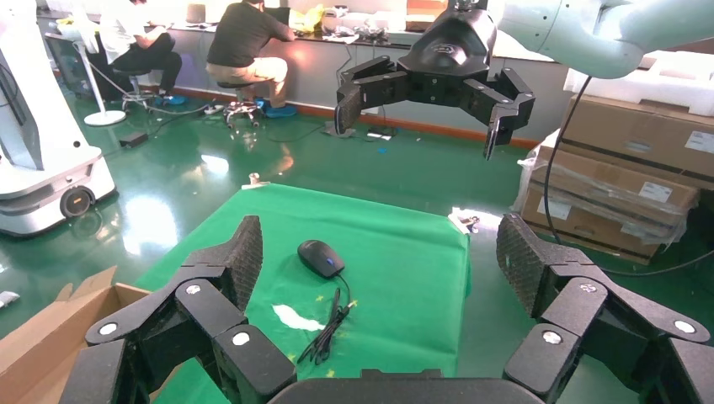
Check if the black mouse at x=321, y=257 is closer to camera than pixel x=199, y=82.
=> yes
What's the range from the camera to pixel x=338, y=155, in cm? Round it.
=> About 278 cm from the camera.
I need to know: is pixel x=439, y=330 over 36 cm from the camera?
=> yes
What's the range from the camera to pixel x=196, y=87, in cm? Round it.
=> That's 372 cm.
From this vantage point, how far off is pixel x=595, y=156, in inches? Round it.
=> Roughly 66 in.
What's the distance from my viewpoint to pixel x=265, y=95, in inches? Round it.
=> Roughly 134 in from the viewpoint.
